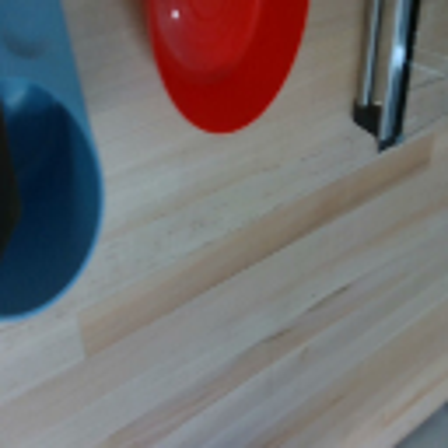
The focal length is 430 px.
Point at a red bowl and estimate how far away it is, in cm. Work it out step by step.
Pixel: (222, 64)
Edge pixels: (159, 66), (292, 66)
Span in the image = 292 − 159 = 133 px
True span ≈ 9.7 cm
Depth = focal length × true span ÷ span in the image = 430 × 9.7 ÷ 133 = 31.4 cm
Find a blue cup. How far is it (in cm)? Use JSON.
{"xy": [50, 141], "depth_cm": 29.3}
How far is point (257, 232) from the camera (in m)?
0.405
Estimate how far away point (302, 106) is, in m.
0.378
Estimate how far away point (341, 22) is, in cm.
36.8
